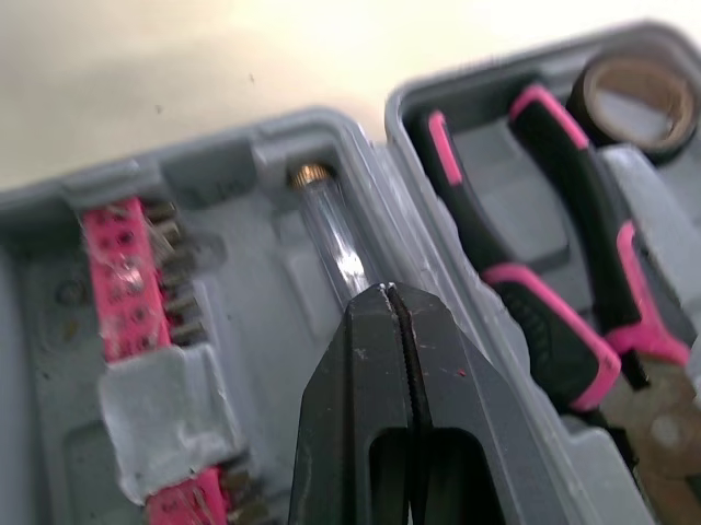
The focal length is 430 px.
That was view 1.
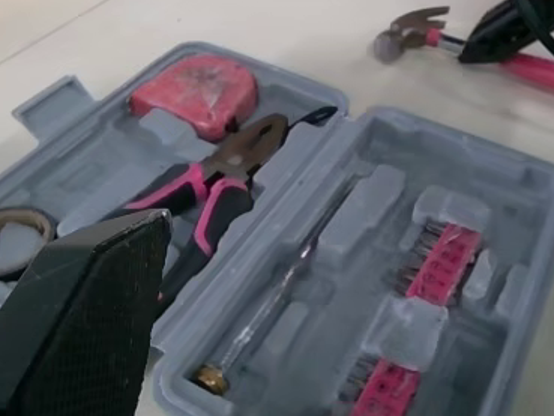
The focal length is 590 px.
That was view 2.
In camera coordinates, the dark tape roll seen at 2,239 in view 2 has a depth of 27.5 centimeters.
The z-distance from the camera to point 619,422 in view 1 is 10.5 centimeters.
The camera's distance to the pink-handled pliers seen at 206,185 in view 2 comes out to 29.3 centimeters.
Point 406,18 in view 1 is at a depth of 16.8 centimeters.
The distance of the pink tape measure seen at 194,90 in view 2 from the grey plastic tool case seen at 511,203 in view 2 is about 18.0 centimeters.
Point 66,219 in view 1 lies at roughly 12.4 centimeters from the camera.
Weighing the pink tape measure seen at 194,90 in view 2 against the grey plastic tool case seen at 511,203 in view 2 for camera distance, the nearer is the grey plastic tool case.
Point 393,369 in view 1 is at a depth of 6.4 centimeters.
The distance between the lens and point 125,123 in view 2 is 32.7 centimeters.
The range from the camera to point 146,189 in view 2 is 28.9 centimeters.
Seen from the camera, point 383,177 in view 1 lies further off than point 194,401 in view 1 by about 2.2 centimeters.
